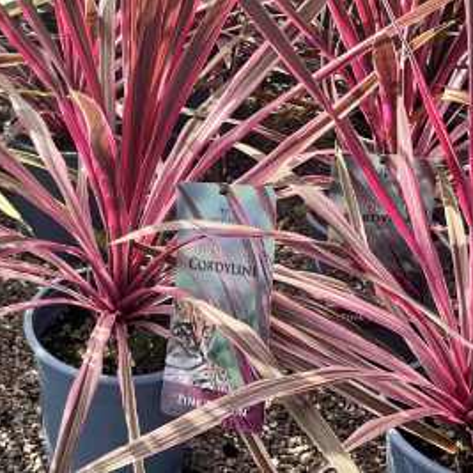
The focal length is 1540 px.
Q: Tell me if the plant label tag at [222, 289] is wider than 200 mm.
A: no
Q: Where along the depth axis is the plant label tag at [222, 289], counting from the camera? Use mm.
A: 1132 mm
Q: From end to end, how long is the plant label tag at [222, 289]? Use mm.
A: 161 mm
